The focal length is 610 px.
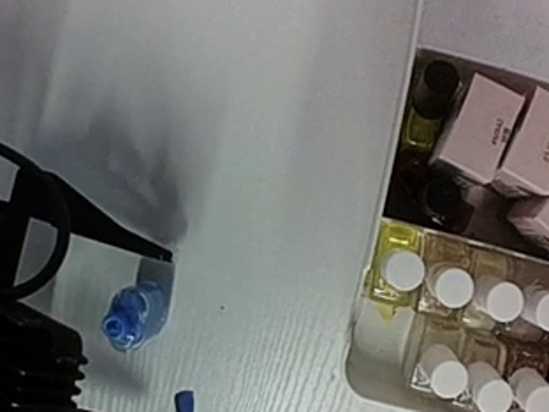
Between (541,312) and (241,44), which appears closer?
(541,312)

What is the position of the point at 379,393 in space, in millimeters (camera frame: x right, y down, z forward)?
(49, 83, 263)

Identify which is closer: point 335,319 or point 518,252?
point 518,252

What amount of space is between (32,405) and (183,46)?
0.689ft

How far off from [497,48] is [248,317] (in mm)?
189

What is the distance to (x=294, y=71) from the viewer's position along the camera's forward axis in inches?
12.05

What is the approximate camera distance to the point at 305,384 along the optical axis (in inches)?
11.88

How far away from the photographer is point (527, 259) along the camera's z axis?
25.8cm

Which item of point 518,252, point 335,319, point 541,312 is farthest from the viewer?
point 335,319

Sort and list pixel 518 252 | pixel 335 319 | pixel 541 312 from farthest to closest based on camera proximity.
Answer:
pixel 335 319
pixel 518 252
pixel 541 312

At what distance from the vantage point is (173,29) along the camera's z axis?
1.030 ft

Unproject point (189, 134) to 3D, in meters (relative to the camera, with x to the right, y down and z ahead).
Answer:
(-0.044, -0.037, 0.312)

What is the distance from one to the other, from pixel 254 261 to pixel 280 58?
0.343 feet

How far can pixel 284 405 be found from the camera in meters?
0.30

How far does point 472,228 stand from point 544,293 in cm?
5.4

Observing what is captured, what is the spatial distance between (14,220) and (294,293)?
14.2 cm

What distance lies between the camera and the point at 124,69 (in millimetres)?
316

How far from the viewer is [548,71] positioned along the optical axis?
289mm

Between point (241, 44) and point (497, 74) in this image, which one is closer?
point (497, 74)

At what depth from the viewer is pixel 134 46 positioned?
31.6cm

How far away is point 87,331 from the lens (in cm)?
31.6

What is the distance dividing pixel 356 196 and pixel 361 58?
0.229ft

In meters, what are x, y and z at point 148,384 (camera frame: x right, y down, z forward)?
(-0.067, 0.096, 0.311)
